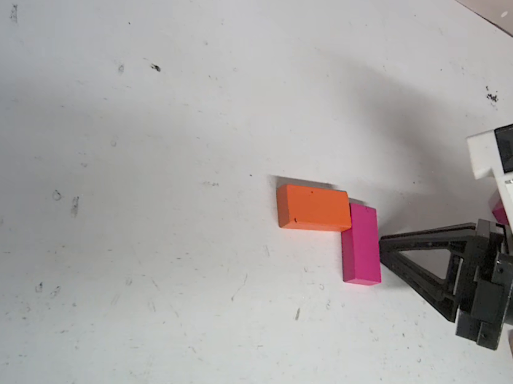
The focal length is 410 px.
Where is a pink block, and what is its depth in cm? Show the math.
Pixel: (361, 238)
Endpoints: (359, 204), (362, 284)
Size in the image = sqrt((362 - 359)^2 + (284 - 204)^2) = 80 px
Real size: about 6.1 cm
Depth = focal length * real size / size in the image = 410 * 6.1 / 80 = 31.3 cm
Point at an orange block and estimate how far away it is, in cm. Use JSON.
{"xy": [308, 207], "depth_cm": 31.2}
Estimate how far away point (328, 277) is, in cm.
32.3
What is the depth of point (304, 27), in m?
0.40
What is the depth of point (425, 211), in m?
0.41
